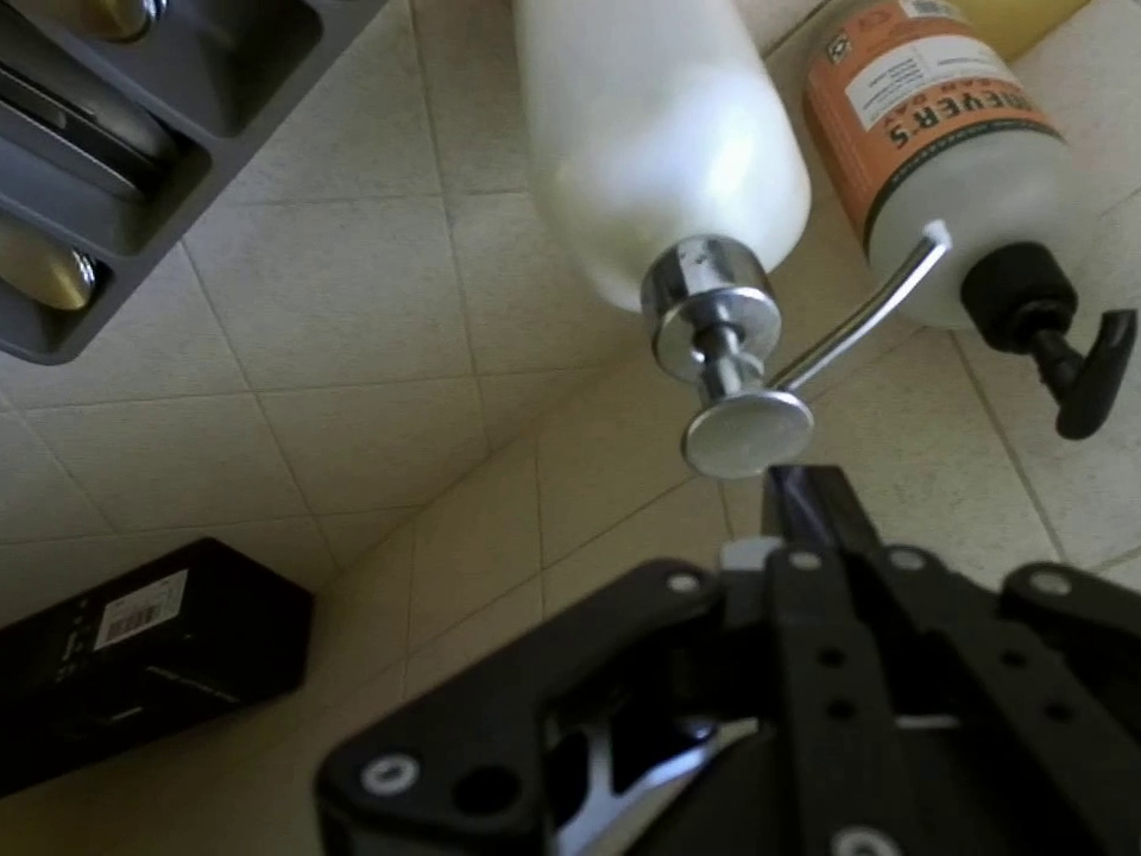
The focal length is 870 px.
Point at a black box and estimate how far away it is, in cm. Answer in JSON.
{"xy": [172, 646], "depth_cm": 47.0}
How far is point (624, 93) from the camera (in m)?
0.210
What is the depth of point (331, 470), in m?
0.477
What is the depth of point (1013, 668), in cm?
9.6
